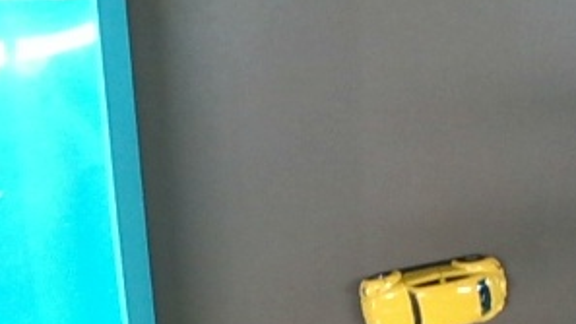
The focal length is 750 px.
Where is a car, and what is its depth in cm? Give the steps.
Location: (433, 299)
Opposite edges: (361, 313), (506, 285)
Size in the image = sqrt((506 - 361)^2 + (313 - 285)^2) = 148 px
Real size ≈ 10.6 cm
Distance from the camera = focal length * real size / size in the image = 750 * 10.6 / 148 = 53.7 cm
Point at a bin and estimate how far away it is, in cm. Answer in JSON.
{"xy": [123, 191], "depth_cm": 48.3}
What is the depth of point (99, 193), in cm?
55.8
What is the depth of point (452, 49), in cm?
52.7
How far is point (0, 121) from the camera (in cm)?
54.9
